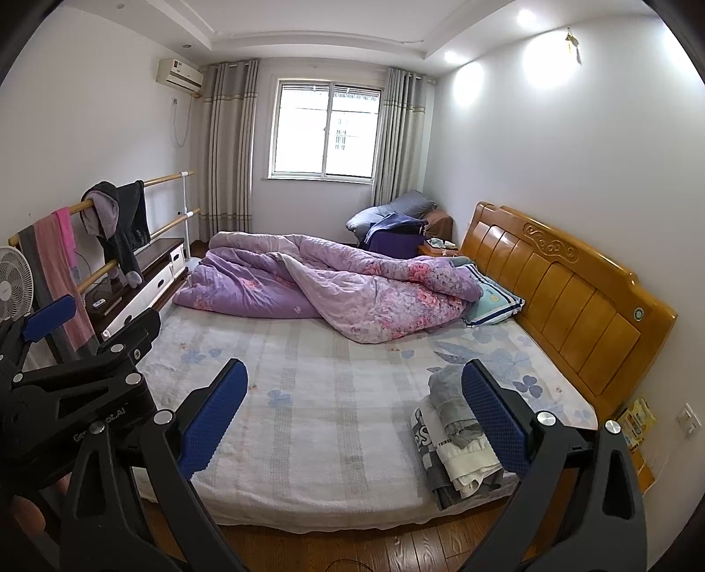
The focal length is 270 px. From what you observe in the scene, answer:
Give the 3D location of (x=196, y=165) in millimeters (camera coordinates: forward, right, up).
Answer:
(2876, -2070, 1603)

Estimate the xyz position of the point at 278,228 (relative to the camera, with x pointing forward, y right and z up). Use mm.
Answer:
(3511, -1007, 797)

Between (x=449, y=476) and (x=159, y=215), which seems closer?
(x=449, y=476)

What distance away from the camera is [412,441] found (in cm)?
74.6

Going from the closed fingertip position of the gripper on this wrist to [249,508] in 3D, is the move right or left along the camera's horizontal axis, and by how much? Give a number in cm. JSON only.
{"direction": "left", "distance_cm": 27.3}

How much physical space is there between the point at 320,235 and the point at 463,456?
3.333 metres

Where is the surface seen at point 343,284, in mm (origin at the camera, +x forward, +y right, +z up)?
(1369, -47, 13)

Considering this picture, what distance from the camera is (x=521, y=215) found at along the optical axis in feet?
4.985

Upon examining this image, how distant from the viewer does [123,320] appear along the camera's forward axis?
141.1 centimetres

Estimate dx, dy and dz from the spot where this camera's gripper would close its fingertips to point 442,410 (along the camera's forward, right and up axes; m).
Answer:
(0.543, 0.248, -0.309)

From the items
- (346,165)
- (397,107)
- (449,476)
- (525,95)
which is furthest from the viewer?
(346,165)

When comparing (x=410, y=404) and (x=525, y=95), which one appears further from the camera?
(x=525, y=95)

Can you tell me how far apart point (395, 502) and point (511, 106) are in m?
2.479

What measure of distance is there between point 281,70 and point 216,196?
6.251 ft

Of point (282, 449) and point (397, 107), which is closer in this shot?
point (282, 449)

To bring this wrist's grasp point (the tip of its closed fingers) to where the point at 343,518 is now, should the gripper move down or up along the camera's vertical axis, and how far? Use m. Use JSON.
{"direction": "down", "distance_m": 0.581}

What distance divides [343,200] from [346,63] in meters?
1.941

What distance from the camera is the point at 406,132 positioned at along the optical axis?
3.074 m

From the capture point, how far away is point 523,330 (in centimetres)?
133.7

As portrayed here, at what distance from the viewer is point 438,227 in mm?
2721

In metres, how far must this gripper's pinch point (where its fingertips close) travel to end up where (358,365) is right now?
0.972

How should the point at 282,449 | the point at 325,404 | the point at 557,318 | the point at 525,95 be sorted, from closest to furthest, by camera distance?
the point at 282,449
the point at 325,404
the point at 557,318
the point at 525,95

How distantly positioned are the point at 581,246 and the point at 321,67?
11.305 ft

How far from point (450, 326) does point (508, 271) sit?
2.044ft

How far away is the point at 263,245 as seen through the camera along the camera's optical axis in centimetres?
168.0

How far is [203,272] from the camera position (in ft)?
4.450

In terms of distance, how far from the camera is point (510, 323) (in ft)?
4.619
